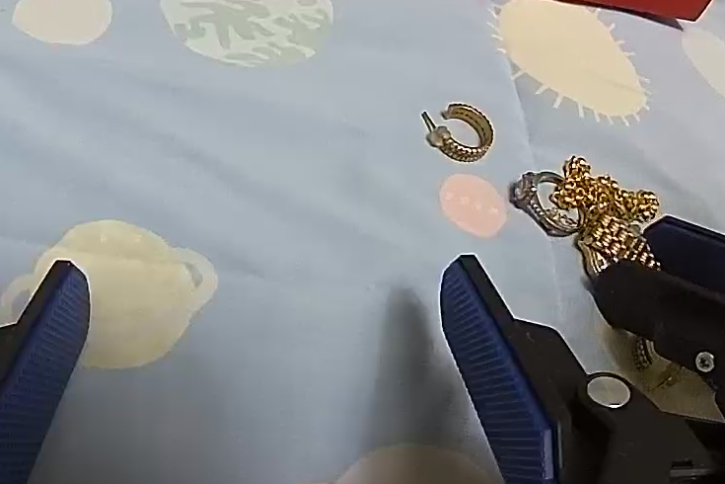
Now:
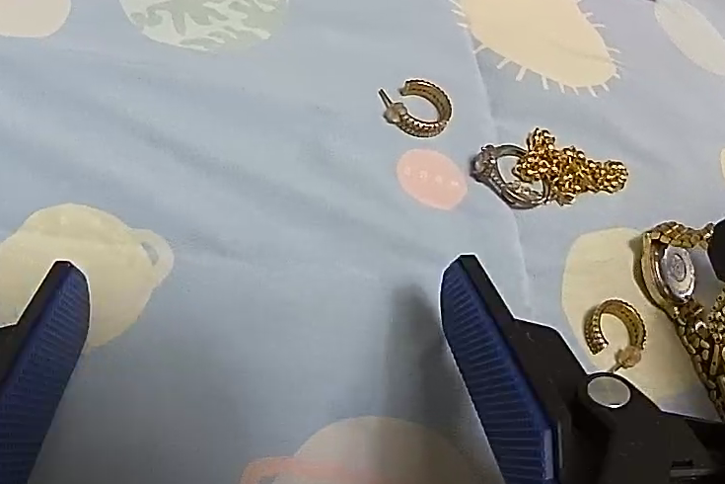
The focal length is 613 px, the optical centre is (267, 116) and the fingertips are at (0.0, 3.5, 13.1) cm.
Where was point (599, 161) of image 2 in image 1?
[631, 191]
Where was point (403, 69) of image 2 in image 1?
[446, 92]
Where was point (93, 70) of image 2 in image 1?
[128, 80]
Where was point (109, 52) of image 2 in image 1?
[148, 63]
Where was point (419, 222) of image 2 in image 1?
[452, 245]
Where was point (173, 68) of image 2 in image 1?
[210, 82]
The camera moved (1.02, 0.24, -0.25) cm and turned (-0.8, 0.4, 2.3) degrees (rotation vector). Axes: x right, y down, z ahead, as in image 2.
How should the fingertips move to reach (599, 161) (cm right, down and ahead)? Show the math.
Match in image 1: (631, 191)
Lens distortion: too large to triangulate
Depth by eye ≈ 16.6 cm
Right of the camera ≈ 10.0 cm
Down from the camera ≈ 1.4 cm
From the fingertips = (right, down, depth) - fingertips = (10.0, 1.4, 16.6) - (0.0, 3.5, 13.1) = (10.0, -2.1, 3.5) cm
Would the fingertips close on that exact spot? no
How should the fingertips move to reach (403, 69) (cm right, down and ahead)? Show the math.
Match in image 1: (446, 92)
Lens distortion: too large to triangulate
Depth by eye ≈ 17.9 cm
Right of the camera = (x - centre x) · depth / focal length = (403 - 267) · 17.9 / 613 = 4.0 cm
Down from the camera = (y - centre y) · depth / focal length = (69 - 116) · 17.9 / 613 = -1.4 cm
From the fingertips = (right, down, depth) - fingertips = (4.0, -1.4, 17.9) - (0.0, 3.5, 13.1) = (4.0, -4.9, 4.8) cm
Would the fingertips close on that exact spot? no
